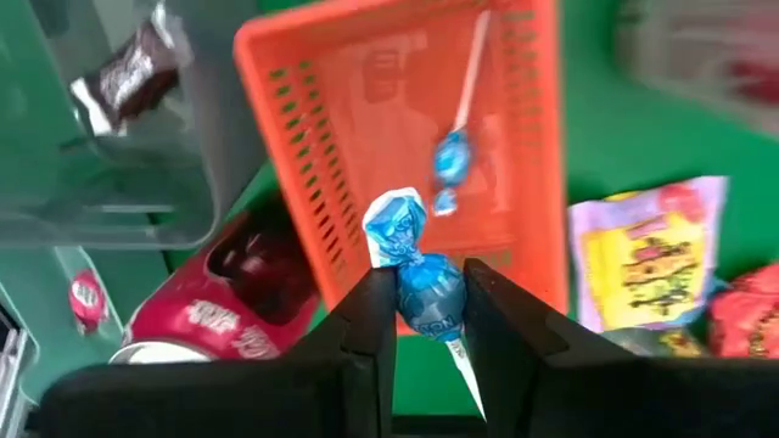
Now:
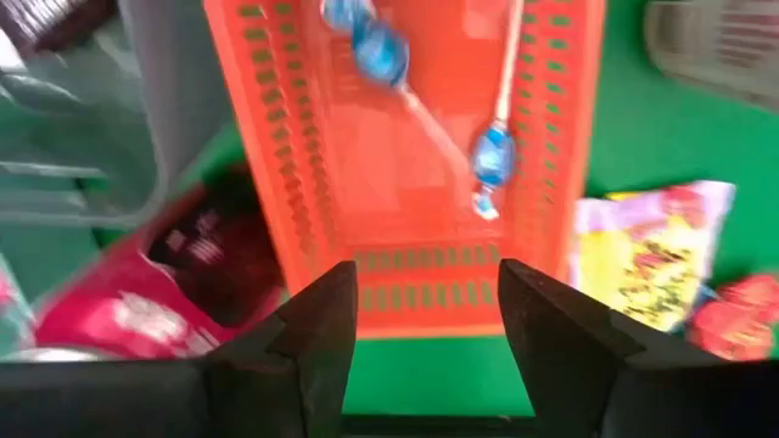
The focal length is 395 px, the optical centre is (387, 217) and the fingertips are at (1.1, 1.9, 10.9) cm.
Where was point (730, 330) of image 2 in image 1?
[748, 319]
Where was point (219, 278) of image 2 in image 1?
[266, 286]
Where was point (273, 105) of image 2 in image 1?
[301, 145]
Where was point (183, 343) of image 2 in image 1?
[241, 337]
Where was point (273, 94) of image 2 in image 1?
[300, 137]
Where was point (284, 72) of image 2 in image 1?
[308, 116]
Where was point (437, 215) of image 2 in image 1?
[451, 225]
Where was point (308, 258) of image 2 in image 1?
[338, 269]
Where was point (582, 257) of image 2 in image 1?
[586, 255]
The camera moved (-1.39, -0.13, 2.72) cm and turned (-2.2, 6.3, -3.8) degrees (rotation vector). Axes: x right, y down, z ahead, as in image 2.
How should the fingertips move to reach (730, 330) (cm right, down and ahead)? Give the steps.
In image 1: (748, 319)
Lens distortion: small
Corrected for the turn = (748, 319) rotated by (2.2, -6.3, 3.8) degrees = (666, 315)
Disparity in x = 666 − 730 = -64 px
Pixels from centre = 666 − 387 = 279 px
Depth = (focal length × move right − pixels from centre × move ahead) / disparity = (395 × (-1.39) − 279 × 2.72) / (-64) = (-549.05 − 758.88) / (-64) = -1307.93 / (-64) = 20.4 cm
Right of the camera ≈ 17.9 cm
Down from the camera ≈ 6.0 cm
Offset = (right, down, depth) − fingertips = (17.9, 6.0, 20.4) − (1.1, 1.9, 10.9) = (16.8, 4.1, 9.5) cm
Between the fingers? no
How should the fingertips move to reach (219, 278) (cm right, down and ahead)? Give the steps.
In image 1: (266, 286)
Lens distortion: small, but the shift is too small to rely on once the turn is undone
Depth ≈ 12.8 cm
Right of the camera = (x − centre x) × depth / focal length = (219 − 387) × 12.8 / 395 = -5.4 cm
Down from the camera = (y − centre y) × depth / focal length = (278 − 217) × 12.8 / 395 = 2.0 cm
Offset = (right, down, depth) − fingertips = (-5.4, 2.0, 12.8) − (1.1, 1.9, 10.9) = (-6.5, 0.1, 1.9) cm
Between the fingers? no
